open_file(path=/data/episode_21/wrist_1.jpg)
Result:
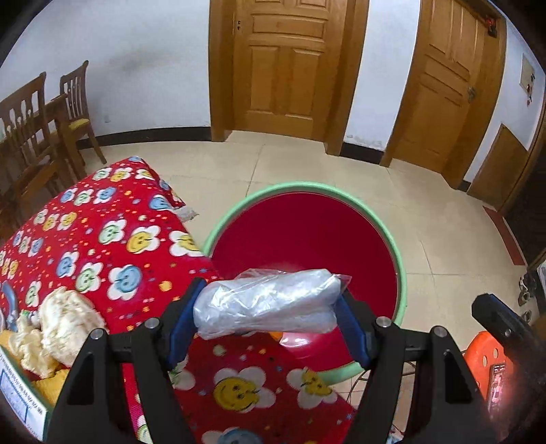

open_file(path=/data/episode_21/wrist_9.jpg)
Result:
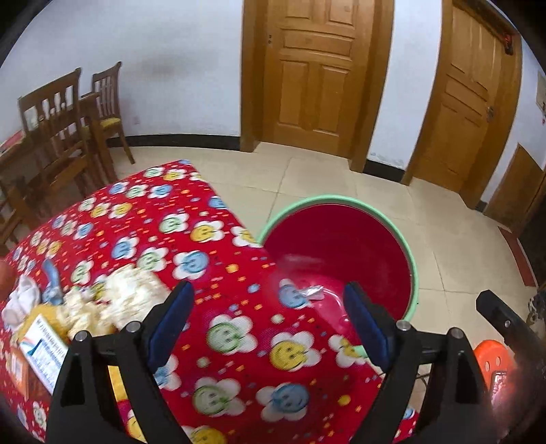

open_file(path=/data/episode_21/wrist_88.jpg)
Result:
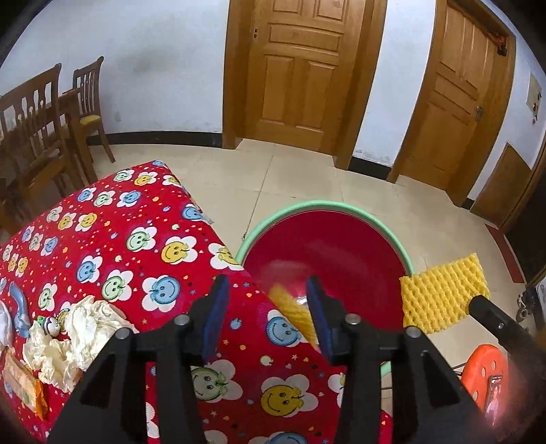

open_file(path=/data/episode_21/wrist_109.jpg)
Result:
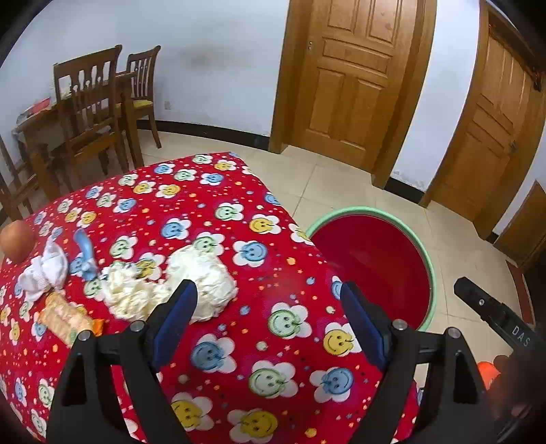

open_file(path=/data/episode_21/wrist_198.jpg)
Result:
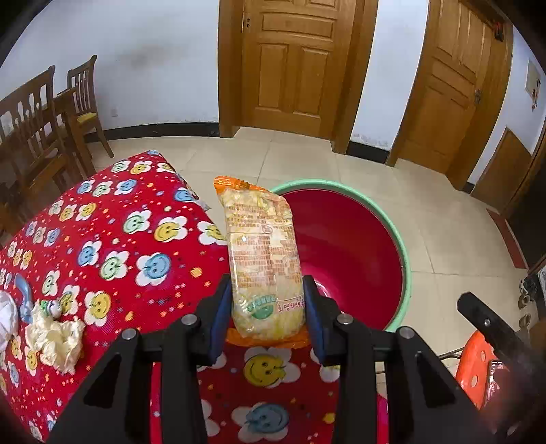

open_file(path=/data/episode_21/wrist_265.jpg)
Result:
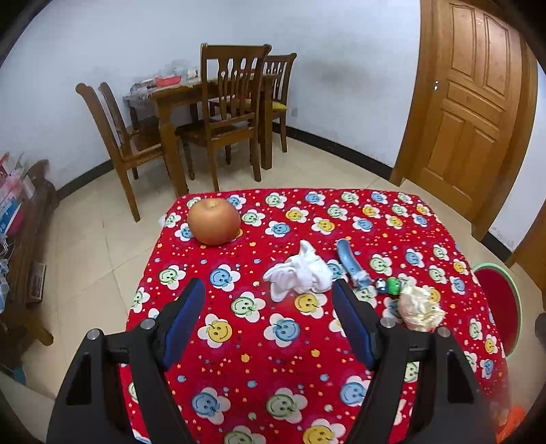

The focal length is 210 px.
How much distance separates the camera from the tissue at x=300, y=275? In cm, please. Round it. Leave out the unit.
22

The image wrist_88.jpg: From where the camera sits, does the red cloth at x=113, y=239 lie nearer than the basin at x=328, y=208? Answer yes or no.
Yes

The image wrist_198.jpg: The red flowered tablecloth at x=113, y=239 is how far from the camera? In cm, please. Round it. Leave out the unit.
19

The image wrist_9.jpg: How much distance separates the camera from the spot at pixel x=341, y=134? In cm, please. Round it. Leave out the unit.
153

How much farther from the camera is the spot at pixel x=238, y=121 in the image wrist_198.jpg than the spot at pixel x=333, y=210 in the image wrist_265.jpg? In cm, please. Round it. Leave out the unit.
121

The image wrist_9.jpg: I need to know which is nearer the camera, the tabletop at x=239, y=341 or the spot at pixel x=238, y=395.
spot at pixel x=238, y=395

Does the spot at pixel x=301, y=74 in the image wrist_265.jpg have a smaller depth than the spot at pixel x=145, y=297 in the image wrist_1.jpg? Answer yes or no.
No

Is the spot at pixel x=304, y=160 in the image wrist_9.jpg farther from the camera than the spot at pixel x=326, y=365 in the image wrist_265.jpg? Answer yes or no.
Yes

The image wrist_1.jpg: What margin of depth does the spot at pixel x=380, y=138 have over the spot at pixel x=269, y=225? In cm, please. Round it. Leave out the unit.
99

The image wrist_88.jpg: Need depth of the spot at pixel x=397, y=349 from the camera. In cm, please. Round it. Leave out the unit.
6

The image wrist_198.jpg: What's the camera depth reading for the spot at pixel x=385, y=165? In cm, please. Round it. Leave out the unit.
144

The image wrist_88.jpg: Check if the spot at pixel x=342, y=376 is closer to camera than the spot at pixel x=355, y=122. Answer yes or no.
Yes

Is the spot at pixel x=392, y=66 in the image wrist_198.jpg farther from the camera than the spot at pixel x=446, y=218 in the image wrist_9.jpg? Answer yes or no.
No

